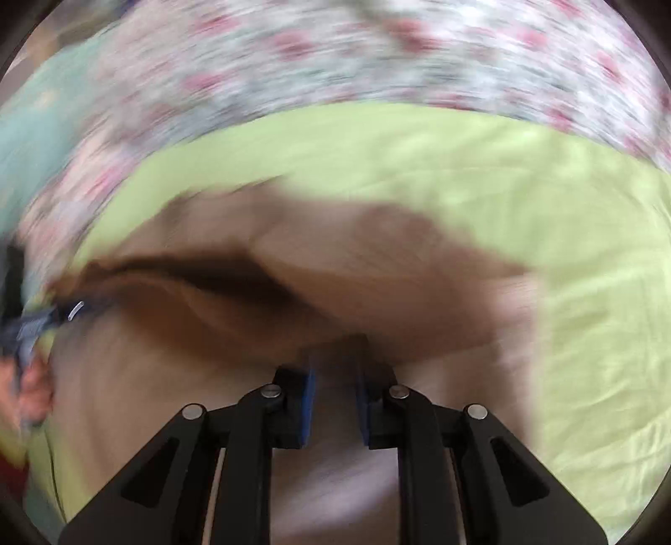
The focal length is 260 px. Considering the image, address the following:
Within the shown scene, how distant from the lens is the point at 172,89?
0.875 ft

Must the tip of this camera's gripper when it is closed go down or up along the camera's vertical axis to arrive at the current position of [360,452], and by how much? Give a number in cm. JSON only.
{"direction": "down", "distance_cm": 4.7}

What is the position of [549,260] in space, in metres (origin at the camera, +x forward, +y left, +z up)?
(0.127, -0.143, 0.012)

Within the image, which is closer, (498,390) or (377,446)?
(377,446)

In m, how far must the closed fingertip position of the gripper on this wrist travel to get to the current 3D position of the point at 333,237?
0.08

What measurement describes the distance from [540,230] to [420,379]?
134mm

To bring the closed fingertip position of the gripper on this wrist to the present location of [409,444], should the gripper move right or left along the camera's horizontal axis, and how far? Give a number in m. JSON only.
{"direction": "right", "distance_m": 0.019}

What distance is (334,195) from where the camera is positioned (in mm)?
206

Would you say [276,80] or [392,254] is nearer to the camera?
[392,254]

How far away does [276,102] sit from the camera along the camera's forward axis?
29.4 centimetres

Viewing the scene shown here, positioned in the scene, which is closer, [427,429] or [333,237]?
[427,429]

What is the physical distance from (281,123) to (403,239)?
0.24 meters

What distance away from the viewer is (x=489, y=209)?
6.29 inches

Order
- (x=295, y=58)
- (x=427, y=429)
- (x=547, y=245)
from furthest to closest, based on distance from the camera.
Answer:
(x=295, y=58)
(x=547, y=245)
(x=427, y=429)

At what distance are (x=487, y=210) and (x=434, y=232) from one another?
48 millimetres

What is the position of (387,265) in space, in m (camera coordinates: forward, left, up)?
(0.152, -0.033, 0.007)

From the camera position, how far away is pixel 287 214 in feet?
0.63

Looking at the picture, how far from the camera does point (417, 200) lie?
0.605 feet

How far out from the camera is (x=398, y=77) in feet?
0.74

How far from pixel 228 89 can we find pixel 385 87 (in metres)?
0.22

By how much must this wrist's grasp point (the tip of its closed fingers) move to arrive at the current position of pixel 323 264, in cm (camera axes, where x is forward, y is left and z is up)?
(3.5, 0.7, 4.5)

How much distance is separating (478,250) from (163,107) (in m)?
0.50

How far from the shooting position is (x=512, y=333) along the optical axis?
0.372 ft

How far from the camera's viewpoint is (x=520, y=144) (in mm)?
183

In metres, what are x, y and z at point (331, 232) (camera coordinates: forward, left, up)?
(0.180, 0.000, 0.032)

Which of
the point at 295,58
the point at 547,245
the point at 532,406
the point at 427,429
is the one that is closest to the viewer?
the point at 427,429

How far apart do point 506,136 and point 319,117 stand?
0.21 meters
